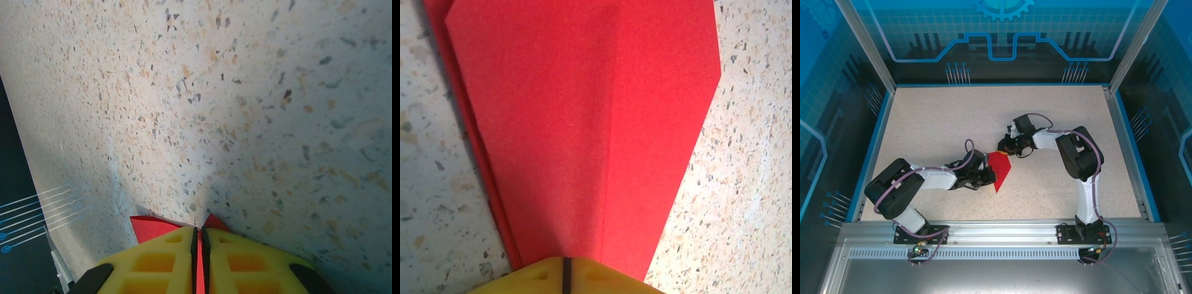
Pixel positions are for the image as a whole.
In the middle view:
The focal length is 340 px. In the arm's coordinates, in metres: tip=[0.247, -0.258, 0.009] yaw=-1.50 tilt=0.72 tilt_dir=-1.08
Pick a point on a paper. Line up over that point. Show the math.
Paper: pixel (580, 101)
Going straight down, the gripper lands at: (560, 271)
Gap right in the image: about 0.003 m
Gap up in the image: about 0.048 m
Image right, in the arm's axes = (cos(yaw), sin(yaw)) = (cos(-1.50), sin(-1.50)) = (0.071, -0.997)
Image up, in the arm's axes = (-sin(yaw), cos(yaw)) = (0.997, 0.071)
Move = gap right * image right + gap up * image up = 0.003 * (0.071, -0.997) + 0.048 * (0.997, 0.071) = (0.048, 0.000) m
Target = tip + move = (0.247, -0.258) + (0.048, 0.000) = (0.295, -0.258) m
Distance to move = sqrt(0.048^2 + 0.000^2) = 0.048 m
Lined up to begin with (within 0.02 m)? 0.048 >= 0.02, so no
